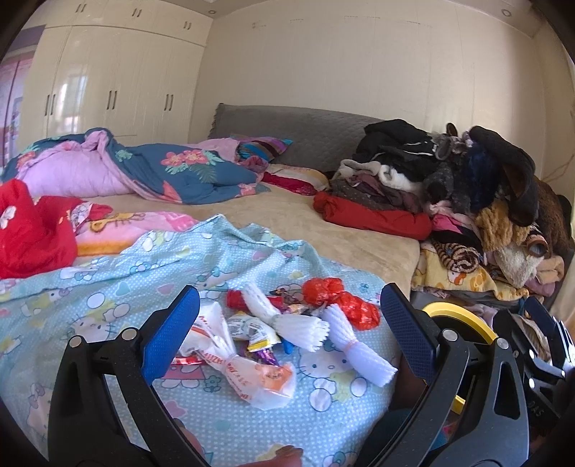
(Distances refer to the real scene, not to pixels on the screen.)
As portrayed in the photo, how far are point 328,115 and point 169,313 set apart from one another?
71.55 inches

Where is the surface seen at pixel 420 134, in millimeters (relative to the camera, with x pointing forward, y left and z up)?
(1056, -791, 562)

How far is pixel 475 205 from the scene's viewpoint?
2.175 ft

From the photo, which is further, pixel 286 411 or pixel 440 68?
pixel 440 68

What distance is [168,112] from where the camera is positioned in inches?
89.71

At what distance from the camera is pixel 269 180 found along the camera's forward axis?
57.18 inches

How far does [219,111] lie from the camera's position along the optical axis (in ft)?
6.793

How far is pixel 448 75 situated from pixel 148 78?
310.6cm

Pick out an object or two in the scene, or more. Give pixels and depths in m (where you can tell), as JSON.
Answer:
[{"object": "sheet", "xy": [108, 287], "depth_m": 0.278}, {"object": "red wrapper", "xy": [345, 302], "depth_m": 0.350}, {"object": "headboard", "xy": [306, 137], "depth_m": 1.631}, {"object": "net sleeves", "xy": [354, 352]}, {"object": "white bag", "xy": [230, 359], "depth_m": 0.215}, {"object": "beige plush blanket", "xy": [323, 230], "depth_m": 0.803}]

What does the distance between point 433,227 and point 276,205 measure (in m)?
0.739

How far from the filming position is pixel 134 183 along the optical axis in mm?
783

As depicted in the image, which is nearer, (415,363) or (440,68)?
(415,363)

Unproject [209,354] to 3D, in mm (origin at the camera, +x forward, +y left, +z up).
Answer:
(216, 90, -146)

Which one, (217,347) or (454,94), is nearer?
(217,347)

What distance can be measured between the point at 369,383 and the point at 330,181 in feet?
2.869

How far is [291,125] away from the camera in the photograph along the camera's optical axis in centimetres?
168.8

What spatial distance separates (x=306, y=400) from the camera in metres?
0.208

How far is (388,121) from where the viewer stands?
3.509ft
